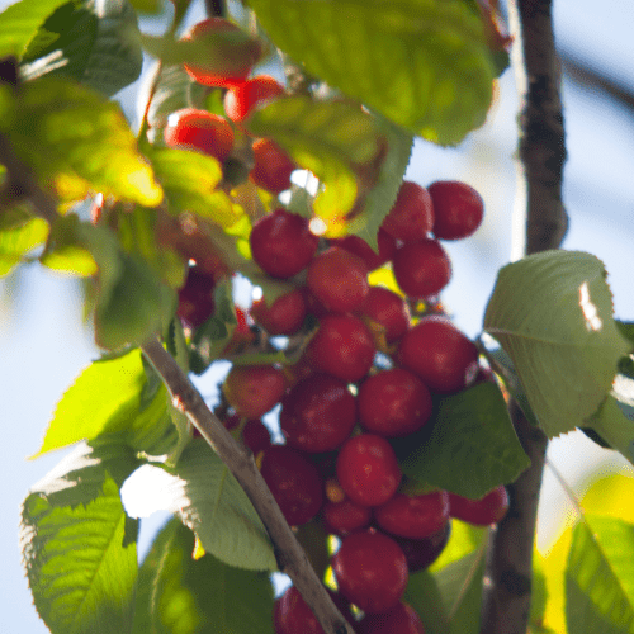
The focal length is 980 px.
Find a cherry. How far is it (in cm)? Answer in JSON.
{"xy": [370, 571], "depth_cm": 24.3}
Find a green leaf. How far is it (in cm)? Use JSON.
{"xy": [558, 334], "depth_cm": 22.3}
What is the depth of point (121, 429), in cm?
24.4
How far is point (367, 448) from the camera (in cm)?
24.6
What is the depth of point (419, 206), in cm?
25.6
